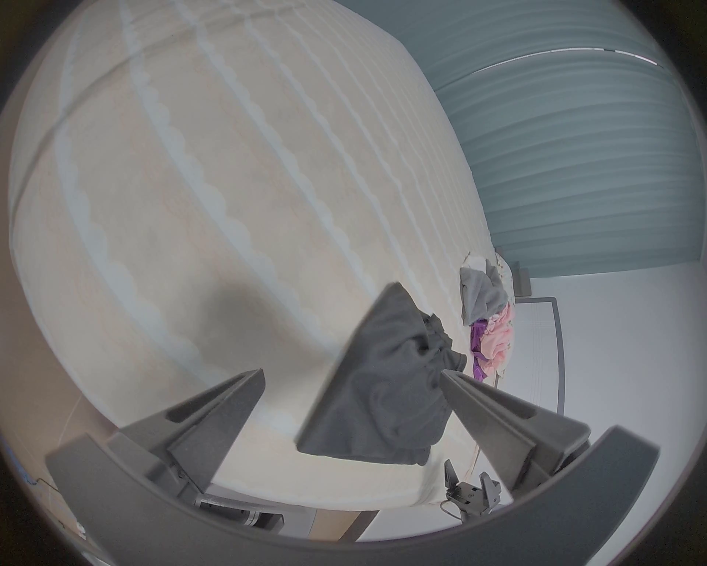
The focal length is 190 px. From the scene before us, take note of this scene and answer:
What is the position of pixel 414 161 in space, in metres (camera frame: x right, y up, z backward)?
(0.118, 0.236, -0.322)

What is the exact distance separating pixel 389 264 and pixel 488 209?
1580mm

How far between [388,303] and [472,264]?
1.325 feet

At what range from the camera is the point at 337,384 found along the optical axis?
156 millimetres

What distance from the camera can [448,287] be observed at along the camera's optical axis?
1.235ft

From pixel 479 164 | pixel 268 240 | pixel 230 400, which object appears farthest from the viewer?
pixel 479 164

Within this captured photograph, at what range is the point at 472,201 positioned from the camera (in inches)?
29.40

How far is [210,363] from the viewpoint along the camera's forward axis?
0.315ft

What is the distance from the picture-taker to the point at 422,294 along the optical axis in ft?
0.954

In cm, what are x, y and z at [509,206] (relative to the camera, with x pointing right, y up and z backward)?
(120.8, 59.4, -115.4)

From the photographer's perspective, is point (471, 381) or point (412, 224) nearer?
point (471, 381)

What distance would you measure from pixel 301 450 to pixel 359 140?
0.343 metres

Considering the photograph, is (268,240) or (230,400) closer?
(230,400)

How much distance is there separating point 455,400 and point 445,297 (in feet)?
1.041

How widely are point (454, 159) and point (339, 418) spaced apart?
877 millimetres

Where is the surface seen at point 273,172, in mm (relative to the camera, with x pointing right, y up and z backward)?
(-65, 90, -135)

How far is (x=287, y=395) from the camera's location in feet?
0.426

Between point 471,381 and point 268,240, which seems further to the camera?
point 268,240

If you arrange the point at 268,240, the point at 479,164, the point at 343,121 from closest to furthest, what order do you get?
the point at 268,240
the point at 343,121
the point at 479,164

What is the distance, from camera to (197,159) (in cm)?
9.4

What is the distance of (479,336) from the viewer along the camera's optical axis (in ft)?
1.584

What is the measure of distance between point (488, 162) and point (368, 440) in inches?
65.25

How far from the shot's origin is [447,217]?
16.57 inches
